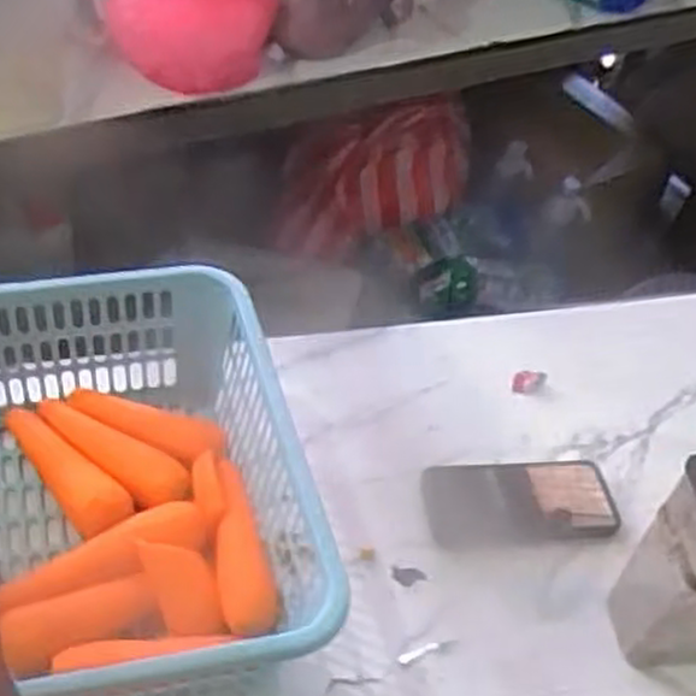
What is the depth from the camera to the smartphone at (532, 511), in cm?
82.6
